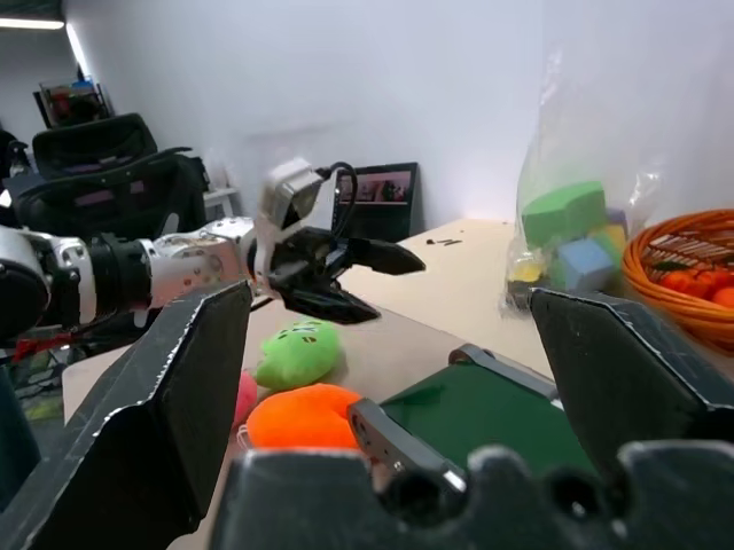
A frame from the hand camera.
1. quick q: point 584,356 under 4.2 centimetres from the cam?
no
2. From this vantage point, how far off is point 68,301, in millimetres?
about 325 millimetres
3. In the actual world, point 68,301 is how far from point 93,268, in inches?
about 1.2 inches
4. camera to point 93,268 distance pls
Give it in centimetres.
about 33.7 centimetres
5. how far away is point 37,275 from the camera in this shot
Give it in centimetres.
about 29.2 centimetres
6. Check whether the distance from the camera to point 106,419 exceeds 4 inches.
no
